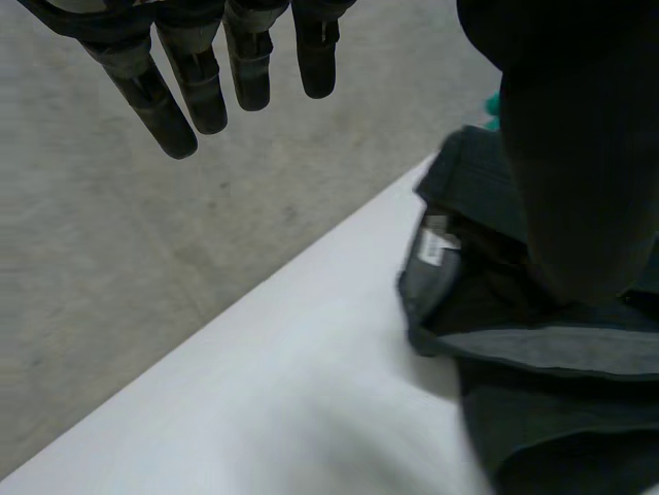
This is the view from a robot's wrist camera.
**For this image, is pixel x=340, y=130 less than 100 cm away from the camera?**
yes

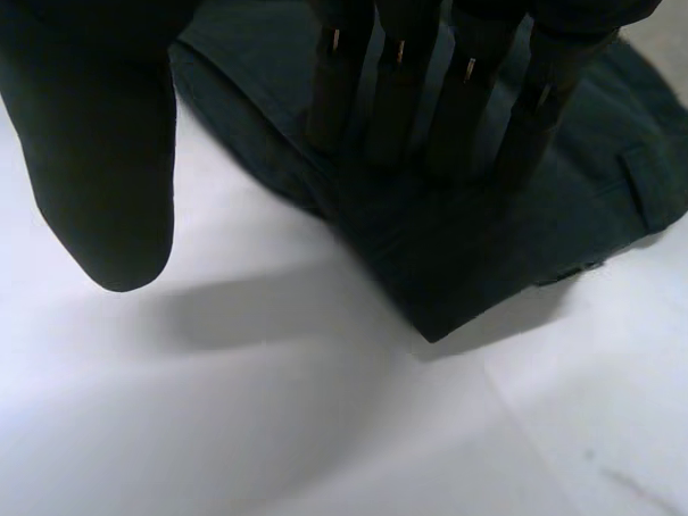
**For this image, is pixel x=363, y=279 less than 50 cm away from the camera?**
yes

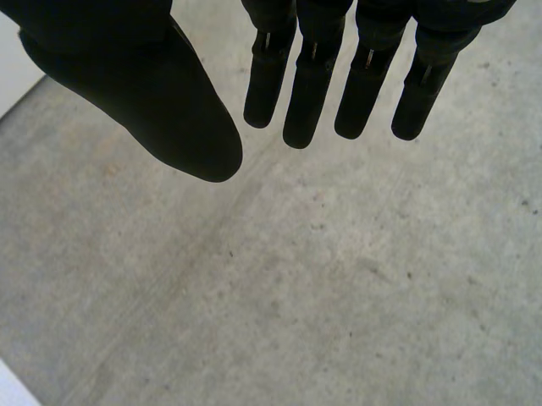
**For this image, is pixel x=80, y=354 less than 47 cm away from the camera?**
no

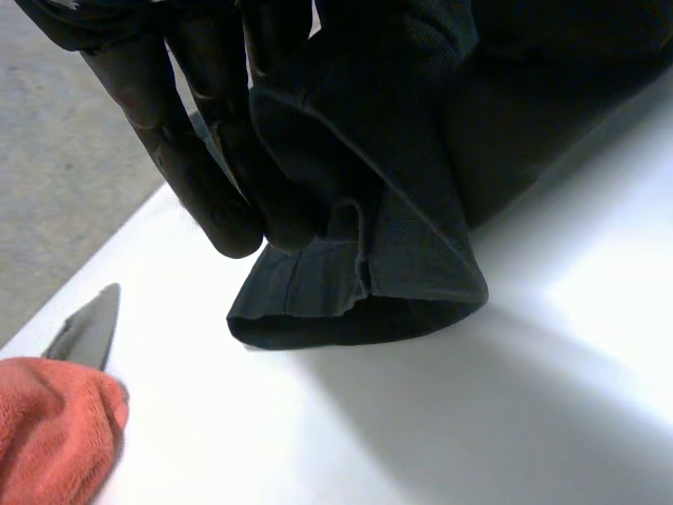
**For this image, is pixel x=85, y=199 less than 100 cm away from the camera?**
yes

